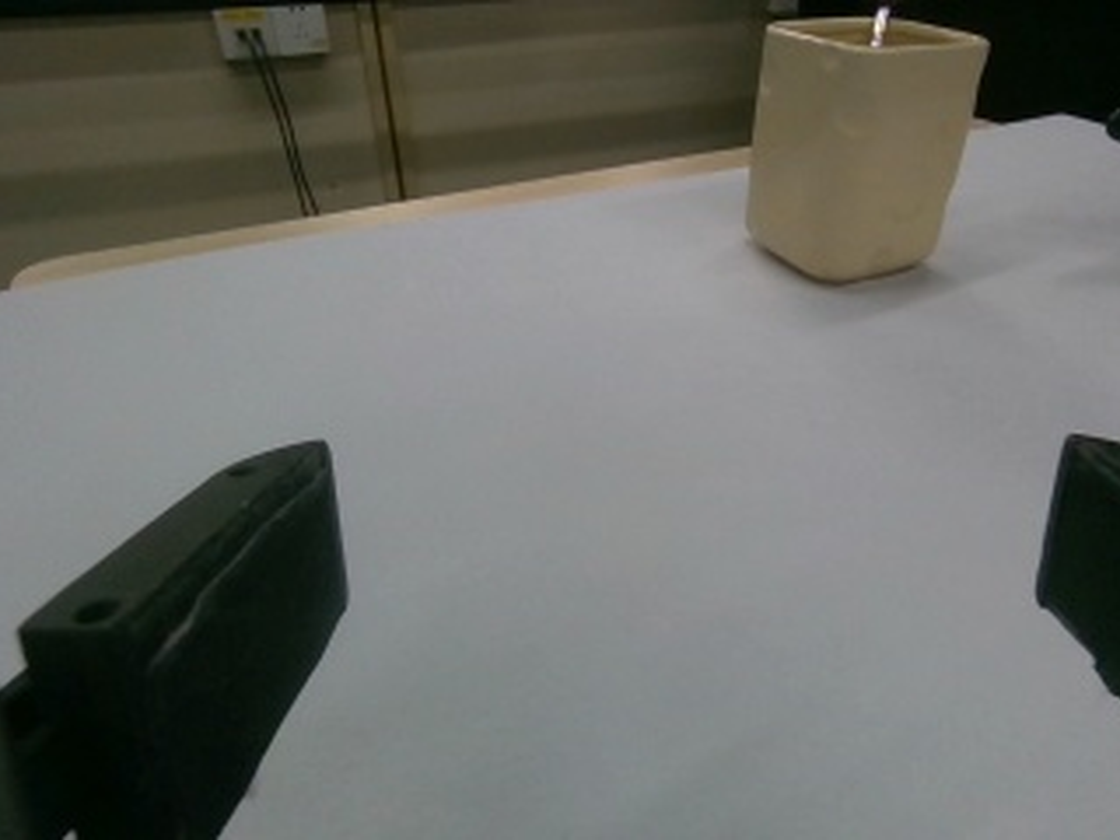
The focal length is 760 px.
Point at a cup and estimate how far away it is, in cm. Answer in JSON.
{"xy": [866, 106], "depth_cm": 32.2}
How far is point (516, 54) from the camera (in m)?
1.507
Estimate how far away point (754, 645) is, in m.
0.201
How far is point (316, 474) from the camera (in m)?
0.087
